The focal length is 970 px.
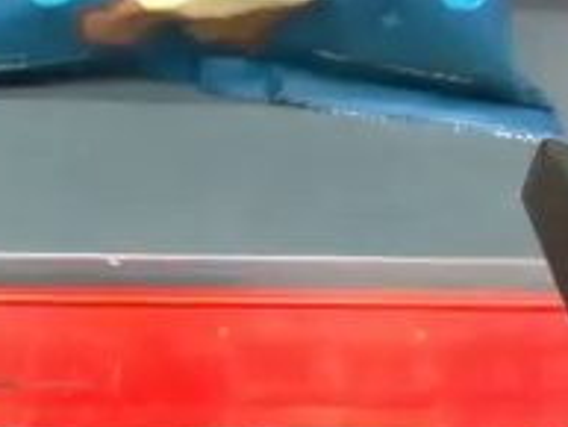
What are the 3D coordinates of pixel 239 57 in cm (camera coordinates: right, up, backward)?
(-1.5, 4.8, -29.6)

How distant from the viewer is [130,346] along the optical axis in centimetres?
24.0

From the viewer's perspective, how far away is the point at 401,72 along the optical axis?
11.82 inches

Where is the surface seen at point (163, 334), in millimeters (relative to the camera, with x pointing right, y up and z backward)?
(-31, -30, -241)

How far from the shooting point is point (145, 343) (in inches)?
9.48

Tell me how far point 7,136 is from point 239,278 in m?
0.085

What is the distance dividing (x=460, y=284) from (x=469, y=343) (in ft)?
0.049

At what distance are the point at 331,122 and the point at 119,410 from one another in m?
0.113

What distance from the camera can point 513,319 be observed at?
256 mm

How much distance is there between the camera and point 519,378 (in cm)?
26.0

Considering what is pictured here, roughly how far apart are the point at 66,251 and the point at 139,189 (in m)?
0.033

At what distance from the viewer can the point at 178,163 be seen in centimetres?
27.8

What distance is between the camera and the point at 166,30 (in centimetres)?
27.3

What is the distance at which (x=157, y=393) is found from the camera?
245 millimetres

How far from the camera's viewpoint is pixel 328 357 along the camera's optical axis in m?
0.251

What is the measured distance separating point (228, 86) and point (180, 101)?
0.015m

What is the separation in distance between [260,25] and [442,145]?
6.8cm

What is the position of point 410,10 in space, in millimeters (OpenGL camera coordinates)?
(33, 57, -278)
